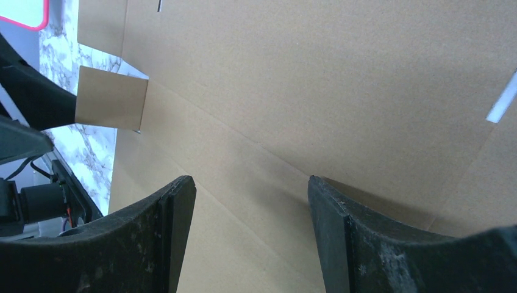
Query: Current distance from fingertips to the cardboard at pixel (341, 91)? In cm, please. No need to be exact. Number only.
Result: 7
